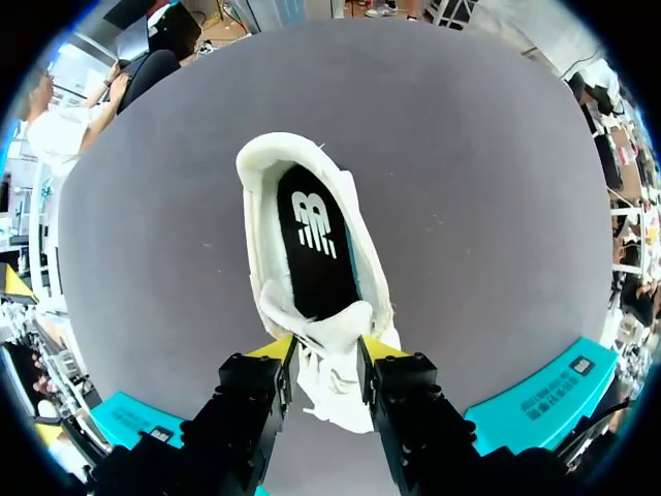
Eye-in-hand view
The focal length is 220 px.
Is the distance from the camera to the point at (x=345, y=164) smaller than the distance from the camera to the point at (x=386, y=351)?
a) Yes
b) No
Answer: b)
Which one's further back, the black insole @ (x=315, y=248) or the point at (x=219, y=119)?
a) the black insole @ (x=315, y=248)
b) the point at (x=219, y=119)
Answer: b)
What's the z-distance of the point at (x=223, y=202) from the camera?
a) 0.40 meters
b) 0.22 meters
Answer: b)
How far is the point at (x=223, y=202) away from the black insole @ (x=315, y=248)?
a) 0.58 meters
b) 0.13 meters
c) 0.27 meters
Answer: b)
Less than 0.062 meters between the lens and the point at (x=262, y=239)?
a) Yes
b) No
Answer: b)
